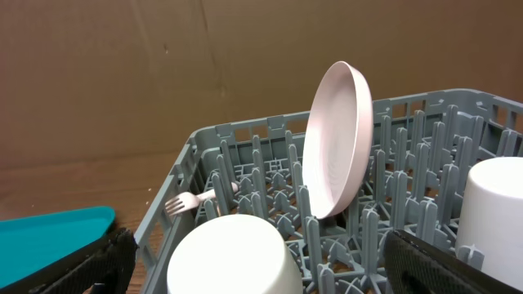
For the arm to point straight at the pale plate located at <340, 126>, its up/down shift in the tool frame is 0.047 m down.
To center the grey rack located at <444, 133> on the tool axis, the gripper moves 0.263 m right and 0.069 m down.
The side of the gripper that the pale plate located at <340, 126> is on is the right.
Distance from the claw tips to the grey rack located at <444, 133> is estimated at 0.391 m.
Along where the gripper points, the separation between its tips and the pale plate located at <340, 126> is 0.246 m.
